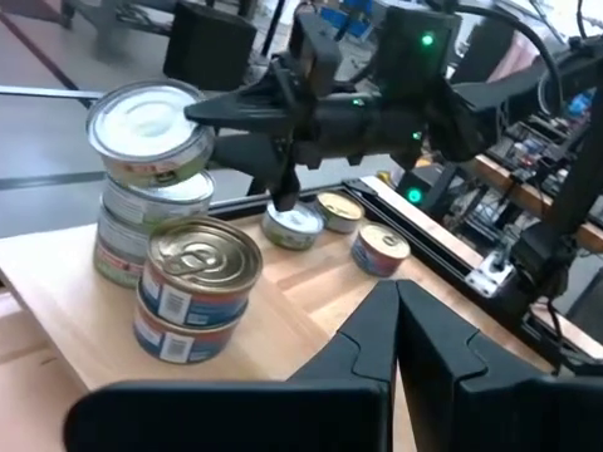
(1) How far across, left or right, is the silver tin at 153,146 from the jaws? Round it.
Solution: 16 cm to the left
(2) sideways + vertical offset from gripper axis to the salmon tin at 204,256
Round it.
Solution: 13 cm to the left, 7 cm down
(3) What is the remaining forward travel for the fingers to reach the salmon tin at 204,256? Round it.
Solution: Roughly 18 cm
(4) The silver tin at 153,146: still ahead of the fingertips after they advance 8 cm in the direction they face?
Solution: Yep
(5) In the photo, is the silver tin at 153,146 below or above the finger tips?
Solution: Above
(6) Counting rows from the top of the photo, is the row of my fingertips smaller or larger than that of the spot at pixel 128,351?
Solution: Smaller
